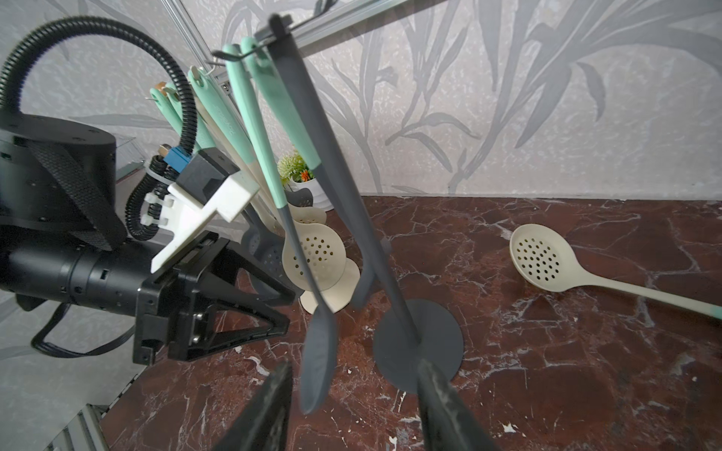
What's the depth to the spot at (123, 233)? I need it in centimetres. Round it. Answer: It's about 20 cm away.
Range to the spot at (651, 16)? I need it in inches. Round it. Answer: Its depth is about 13 in.
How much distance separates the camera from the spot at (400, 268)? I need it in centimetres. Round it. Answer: Close to 51 cm.
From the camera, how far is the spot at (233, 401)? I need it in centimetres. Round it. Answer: Roughly 45 cm.
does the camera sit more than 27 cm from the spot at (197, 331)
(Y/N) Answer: N
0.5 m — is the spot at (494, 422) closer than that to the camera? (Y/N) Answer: Y
